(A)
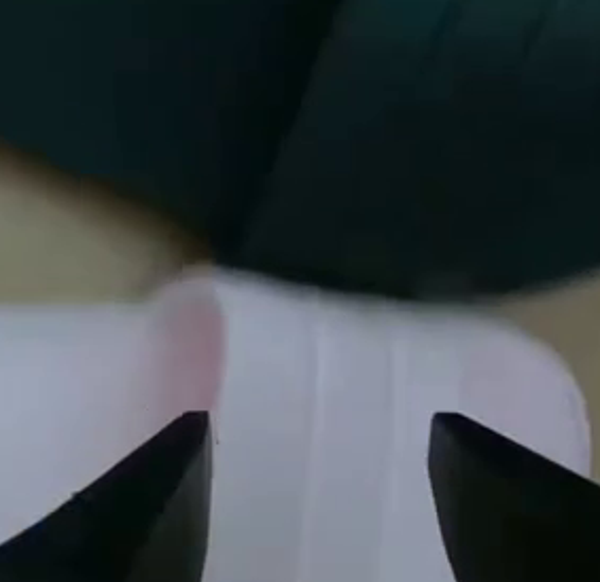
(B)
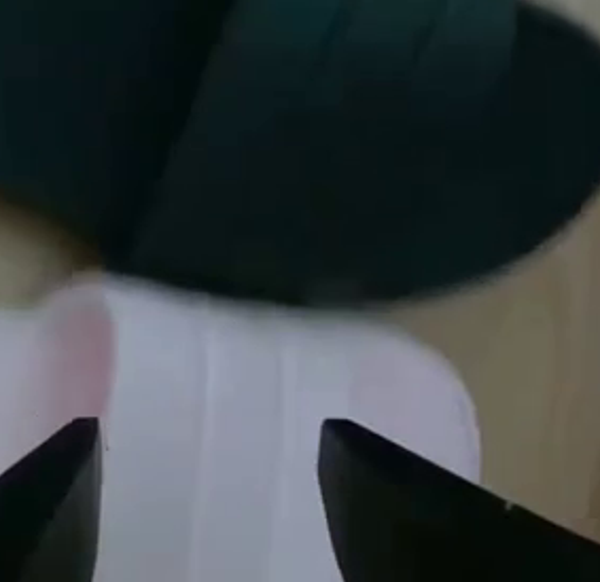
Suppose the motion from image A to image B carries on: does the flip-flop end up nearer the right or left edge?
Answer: left
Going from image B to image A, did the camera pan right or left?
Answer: left
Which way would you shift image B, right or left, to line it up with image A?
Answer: right
